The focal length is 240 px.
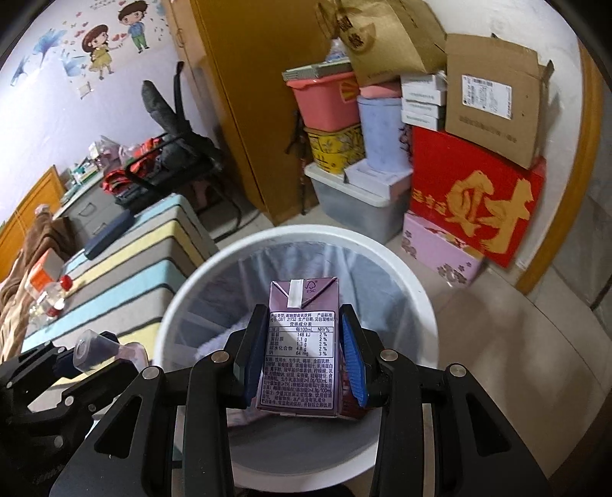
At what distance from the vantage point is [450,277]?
0.685 metres

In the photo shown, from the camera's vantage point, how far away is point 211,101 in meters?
0.775

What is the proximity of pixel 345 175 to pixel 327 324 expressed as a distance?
0.759 metres

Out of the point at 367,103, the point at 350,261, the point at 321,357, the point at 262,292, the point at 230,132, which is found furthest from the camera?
the point at 230,132

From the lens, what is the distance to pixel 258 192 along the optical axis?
96.2cm

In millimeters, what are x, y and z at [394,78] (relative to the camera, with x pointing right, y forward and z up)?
(258, 474, 481)

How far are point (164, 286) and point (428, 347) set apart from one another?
281 mm

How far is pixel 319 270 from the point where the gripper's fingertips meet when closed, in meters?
0.138

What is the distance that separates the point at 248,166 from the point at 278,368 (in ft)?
2.940

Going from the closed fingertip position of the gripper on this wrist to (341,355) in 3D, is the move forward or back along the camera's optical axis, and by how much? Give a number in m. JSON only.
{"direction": "back", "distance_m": 0.030}

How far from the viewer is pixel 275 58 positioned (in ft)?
2.065

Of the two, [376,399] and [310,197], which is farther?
[310,197]

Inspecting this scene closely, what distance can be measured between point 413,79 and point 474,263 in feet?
1.777

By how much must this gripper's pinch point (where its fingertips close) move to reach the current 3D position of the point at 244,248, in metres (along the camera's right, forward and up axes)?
(-0.061, 0.121, 0.042)

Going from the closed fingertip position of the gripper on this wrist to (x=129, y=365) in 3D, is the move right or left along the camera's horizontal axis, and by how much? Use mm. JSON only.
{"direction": "left", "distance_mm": 93}

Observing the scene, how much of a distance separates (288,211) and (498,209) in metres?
0.861

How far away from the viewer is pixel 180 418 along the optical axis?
0.436ft

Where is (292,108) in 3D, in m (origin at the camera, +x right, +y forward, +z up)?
(-0.031, 0.789, 0.563)

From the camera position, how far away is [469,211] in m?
0.526

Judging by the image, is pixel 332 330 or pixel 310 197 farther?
pixel 310 197

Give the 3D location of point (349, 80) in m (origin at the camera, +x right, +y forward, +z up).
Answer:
(0.160, 0.606, 0.566)

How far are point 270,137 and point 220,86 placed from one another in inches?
11.16

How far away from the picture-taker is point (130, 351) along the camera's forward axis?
0.343ft

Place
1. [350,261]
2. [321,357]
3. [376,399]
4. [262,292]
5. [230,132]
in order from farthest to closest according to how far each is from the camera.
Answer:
[230,132] > [262,292] > [350,261] > [321,357] > [376,399]

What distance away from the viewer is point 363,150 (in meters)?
0.814

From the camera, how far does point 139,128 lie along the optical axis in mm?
1078

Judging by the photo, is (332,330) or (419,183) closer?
(332,330)
